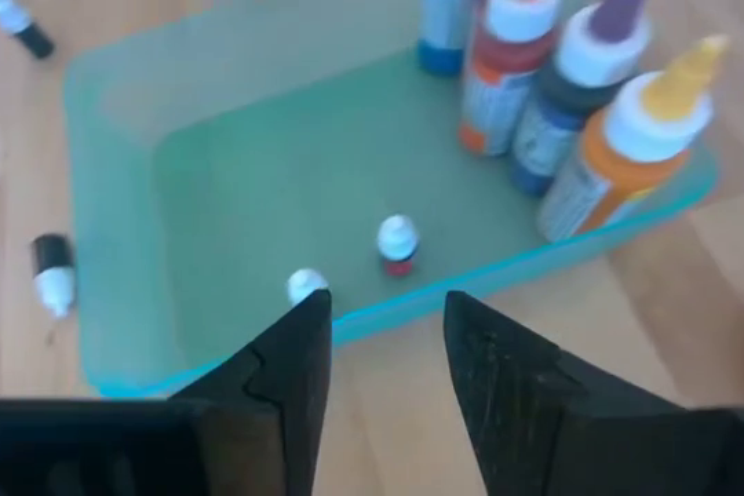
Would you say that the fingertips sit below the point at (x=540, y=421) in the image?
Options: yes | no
no
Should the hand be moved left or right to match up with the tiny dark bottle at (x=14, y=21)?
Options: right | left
left
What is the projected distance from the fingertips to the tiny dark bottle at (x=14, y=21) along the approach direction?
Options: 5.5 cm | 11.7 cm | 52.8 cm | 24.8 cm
24.8 cm
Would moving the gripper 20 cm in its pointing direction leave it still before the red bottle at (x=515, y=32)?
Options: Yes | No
No
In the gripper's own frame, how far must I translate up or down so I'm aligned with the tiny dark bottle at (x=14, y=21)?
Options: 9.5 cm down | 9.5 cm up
9.5 cm up
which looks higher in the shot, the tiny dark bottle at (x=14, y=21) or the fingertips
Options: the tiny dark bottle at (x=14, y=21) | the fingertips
the tiny dark bottle at (x=14, y=21)
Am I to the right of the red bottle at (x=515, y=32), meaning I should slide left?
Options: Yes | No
No
